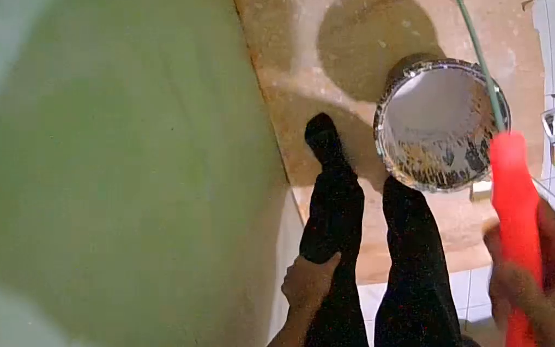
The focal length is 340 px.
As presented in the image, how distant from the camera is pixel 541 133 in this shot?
31.83 inches

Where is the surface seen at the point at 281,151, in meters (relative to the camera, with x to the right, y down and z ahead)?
(0.012, -0.071, 1.079)

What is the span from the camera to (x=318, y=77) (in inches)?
36.70

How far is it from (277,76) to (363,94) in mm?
258

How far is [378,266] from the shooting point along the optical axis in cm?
115.3

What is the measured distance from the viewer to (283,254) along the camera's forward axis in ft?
3.23

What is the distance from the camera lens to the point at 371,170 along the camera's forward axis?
39.68 inches

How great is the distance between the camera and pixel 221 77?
782mm

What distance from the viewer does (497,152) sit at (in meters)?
0.19

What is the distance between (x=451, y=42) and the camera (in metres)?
0.77

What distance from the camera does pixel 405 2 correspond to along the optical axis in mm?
752

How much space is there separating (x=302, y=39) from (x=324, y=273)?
63.5 cm

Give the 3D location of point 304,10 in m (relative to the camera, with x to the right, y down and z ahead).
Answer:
(0.068, -0.444, 0.844)

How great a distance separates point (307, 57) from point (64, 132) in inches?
26.85

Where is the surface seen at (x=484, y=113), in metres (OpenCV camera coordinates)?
(0.473, -0.136, 0.657)

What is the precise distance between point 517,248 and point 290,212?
920 mm
